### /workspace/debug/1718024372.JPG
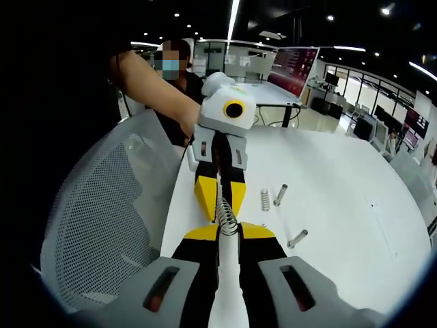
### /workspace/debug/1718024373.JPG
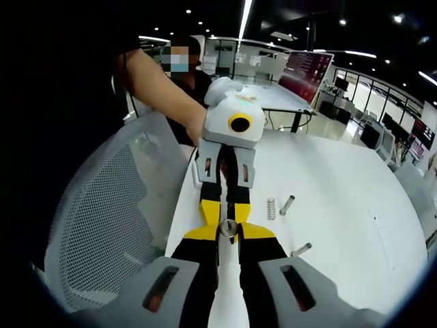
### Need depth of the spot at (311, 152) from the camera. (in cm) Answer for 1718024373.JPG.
Around 49.6 centimeters

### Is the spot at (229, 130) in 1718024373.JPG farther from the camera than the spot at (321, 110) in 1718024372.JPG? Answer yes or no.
No

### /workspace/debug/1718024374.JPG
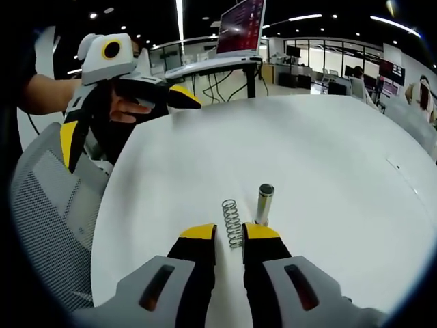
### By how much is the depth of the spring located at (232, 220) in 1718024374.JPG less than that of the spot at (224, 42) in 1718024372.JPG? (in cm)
404.9 centimeters

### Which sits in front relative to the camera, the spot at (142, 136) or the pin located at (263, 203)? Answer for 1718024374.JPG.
The pin located at (263, 203)

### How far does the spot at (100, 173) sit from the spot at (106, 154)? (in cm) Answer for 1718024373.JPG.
Around 3.4 centimeters

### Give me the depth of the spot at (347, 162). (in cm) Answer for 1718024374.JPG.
Around 18.5 centimeters

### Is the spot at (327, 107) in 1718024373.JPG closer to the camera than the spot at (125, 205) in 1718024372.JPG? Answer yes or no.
No

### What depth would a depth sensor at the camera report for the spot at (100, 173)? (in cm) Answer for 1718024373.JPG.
Around 16.5 centimeters

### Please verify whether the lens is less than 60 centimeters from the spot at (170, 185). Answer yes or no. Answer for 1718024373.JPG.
Yes

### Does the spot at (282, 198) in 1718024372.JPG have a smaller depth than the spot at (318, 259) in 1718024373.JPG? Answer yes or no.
No

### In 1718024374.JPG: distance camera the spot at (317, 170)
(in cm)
Around 18.4 centimeters

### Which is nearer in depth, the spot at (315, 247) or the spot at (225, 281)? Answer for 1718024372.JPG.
The spot at (225, 281)

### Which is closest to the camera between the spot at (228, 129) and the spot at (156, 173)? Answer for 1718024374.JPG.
The spot at (156, 173)

